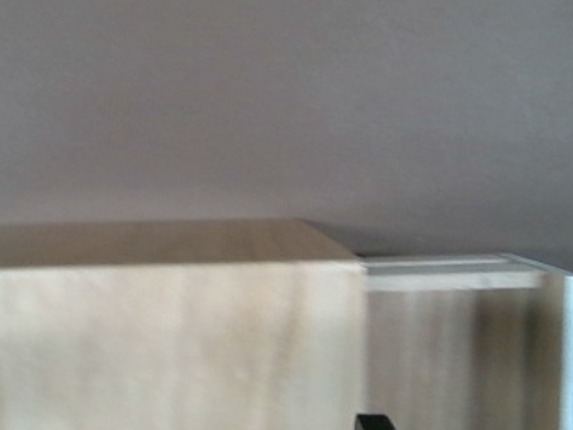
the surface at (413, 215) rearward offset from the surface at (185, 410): 22.8 centimeters
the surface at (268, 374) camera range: 33.4 centimeters
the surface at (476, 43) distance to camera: 55.2 centimeters
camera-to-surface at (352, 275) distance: 33.6 centimeters
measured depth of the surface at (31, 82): 50.2 centimeters
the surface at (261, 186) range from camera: 53.7 centimeters
